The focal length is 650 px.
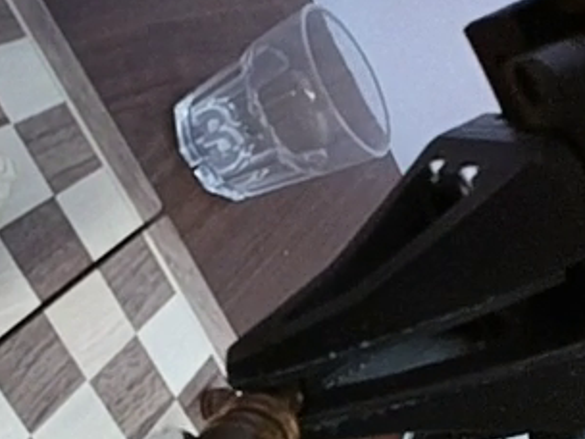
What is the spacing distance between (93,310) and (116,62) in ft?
0.490

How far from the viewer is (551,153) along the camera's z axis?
10.6 cm

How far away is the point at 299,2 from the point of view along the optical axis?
55.9cm

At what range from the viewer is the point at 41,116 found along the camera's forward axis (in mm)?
222

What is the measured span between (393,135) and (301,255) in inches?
11.41

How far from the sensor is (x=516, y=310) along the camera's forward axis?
129 mm

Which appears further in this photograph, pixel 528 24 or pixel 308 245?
pixel 308 245

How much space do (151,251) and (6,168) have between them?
0.098m

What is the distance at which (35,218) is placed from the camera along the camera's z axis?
0.206 meters

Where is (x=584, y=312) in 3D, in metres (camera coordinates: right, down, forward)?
(0.057, 0.017, 0.118)

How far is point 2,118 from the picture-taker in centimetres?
20.7

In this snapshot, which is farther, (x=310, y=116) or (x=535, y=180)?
(x=310, y=116)

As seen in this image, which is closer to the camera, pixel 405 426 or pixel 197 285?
pixel 405 426

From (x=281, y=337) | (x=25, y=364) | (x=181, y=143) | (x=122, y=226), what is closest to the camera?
(x=281, y=337)

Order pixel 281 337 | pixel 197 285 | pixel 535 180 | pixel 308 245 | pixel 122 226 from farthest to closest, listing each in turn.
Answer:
pixel 308 245 > pixel 197 285 > pixel 122 226 > pixel 281 337 > pixel 535 180

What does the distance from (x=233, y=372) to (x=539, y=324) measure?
0.063 m

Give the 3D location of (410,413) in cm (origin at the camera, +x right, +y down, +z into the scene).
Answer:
(2.4, 3.7, 12.2)

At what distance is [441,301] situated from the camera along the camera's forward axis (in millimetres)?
115

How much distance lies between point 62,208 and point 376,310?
0.456 feet

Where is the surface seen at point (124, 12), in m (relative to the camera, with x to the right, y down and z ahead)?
(-0.089, -0.113, 0.332)

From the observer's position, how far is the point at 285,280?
1.240ft

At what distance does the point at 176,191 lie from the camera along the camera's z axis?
0.317m

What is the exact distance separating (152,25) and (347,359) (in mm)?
281
